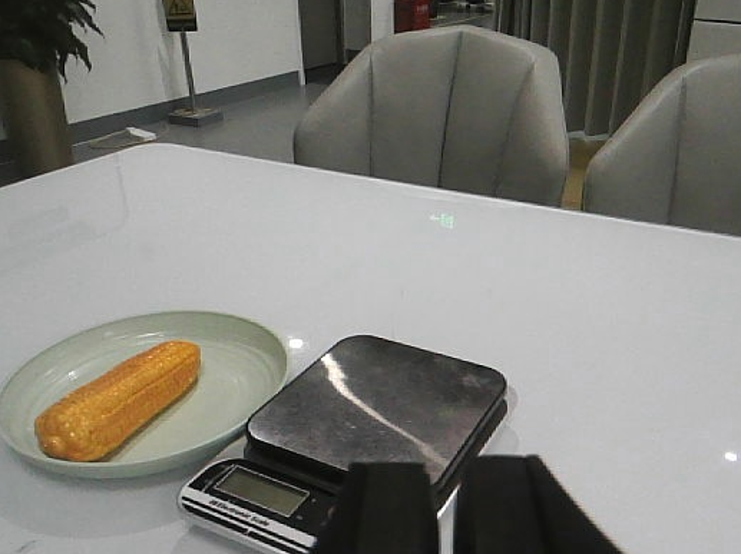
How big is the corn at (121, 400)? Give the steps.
Actual size ≈ 12.7 cm
Edges: (46, 452), (198, 347)
Size in the image = √((198 − 46)² + (452 − 347)²) = 185 px
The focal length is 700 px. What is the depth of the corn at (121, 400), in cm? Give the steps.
Depth = focal length × actual size / size in the image = 700 × 12.7 / 185 = 48.1 cm
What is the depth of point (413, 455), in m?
0.418
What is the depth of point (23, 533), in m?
0.416
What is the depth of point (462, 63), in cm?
122.7
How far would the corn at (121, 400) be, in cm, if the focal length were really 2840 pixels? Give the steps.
Depth = focal length × actual size / size in the image = 2840 × 12.7 / 185 = 195.0 cm
